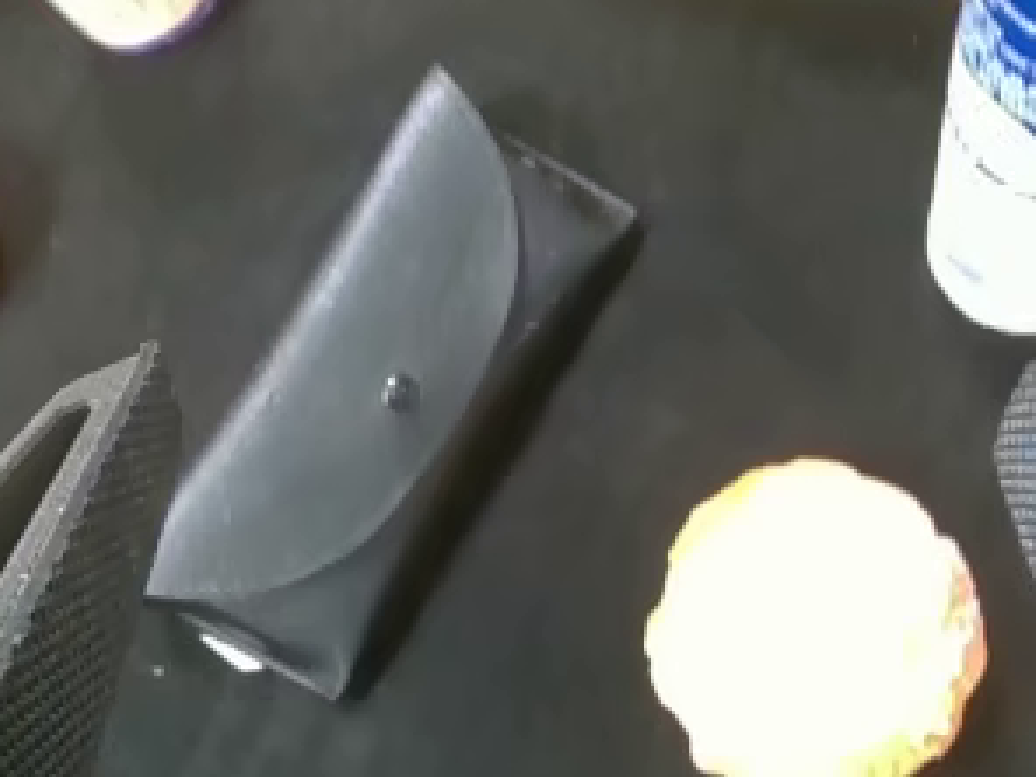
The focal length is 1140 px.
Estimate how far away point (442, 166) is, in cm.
31.4
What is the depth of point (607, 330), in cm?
32.1
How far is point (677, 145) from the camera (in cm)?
32.8
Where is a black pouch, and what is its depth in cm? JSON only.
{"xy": [484, 232], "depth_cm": 31.1}
